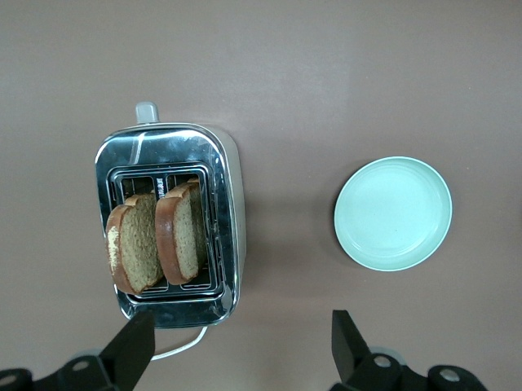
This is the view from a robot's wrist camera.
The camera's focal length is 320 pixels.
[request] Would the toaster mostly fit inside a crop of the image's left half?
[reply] yes
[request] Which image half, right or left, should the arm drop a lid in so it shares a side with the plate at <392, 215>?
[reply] right
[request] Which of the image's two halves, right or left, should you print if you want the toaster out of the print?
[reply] right
